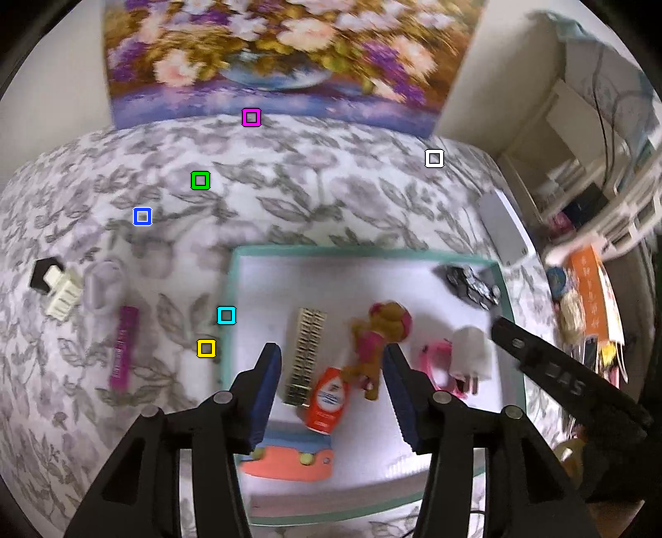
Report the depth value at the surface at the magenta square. 32.5 cm
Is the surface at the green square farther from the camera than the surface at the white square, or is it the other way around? The surface at the white square
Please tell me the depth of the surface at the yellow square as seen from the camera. 19.7 cm
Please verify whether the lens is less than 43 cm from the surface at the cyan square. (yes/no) Yes
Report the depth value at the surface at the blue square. 22.9 cm
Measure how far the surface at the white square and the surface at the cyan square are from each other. 39.3 cm
